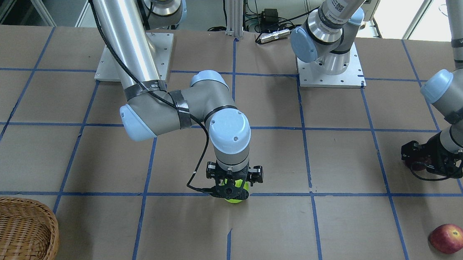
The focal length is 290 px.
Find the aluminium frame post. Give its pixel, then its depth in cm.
(234, 14), 110.8 cm
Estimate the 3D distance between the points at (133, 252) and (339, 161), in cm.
65.8
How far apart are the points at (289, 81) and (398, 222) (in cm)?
60.7
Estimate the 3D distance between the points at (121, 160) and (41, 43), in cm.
65.4
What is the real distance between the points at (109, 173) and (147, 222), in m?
0.201
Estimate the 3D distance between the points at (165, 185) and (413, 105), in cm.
90.8
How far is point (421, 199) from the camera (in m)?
0.872
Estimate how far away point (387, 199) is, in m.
0.867
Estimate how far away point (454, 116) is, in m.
0.665
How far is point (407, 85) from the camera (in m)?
1.099
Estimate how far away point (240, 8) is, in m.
1.100
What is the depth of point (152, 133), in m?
0.573
